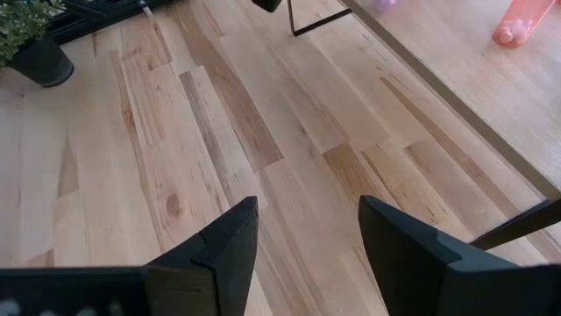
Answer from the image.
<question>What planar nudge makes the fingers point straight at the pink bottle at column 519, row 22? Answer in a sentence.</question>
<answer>Move 16.5 cm to the right and 7.7 cm up to align with the pink bottle at column 519, row 22.</answer>
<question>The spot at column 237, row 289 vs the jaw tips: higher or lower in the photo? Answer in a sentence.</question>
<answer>The spot at column 237, row 289 is lower in the photo.</answer>
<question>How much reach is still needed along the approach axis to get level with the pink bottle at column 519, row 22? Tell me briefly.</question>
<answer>Around 14.0 cm forward.</answer>
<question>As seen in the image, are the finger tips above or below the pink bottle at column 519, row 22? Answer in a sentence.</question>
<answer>In the image, the finger tips are below the pink bottle at column 519, row 22.</answer>
